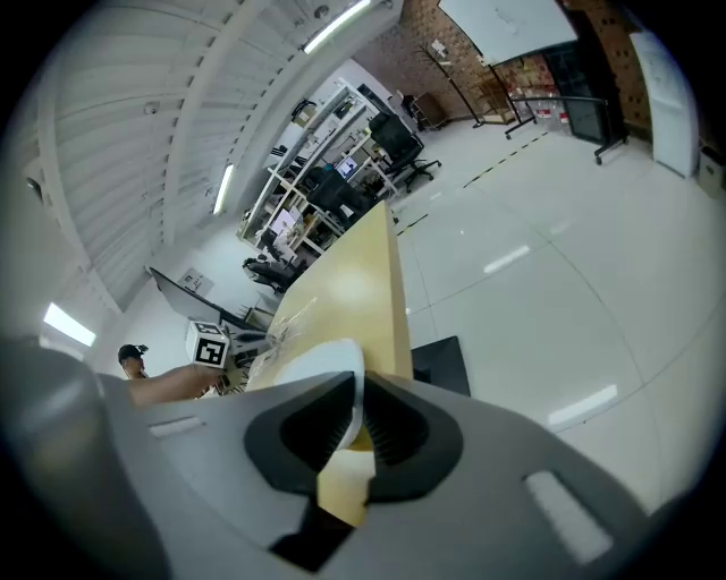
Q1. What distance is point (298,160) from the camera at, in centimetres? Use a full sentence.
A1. The depth of point (298,160) is 514.3 centimetres.

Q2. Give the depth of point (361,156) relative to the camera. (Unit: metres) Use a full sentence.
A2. Point (361,156) appears at a camera distance of 3.596 metres.

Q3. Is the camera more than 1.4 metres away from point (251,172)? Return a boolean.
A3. true

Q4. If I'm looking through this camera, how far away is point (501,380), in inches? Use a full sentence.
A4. Point (501,380) sits 21.3 inches from the camera.

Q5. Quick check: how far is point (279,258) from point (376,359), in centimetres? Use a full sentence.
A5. Point (376,359) lies at a distance from point (279,258) of about 281.5 centimetres.

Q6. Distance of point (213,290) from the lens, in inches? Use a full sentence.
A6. The camera is separated from point (213,290) by 102.7 inches.

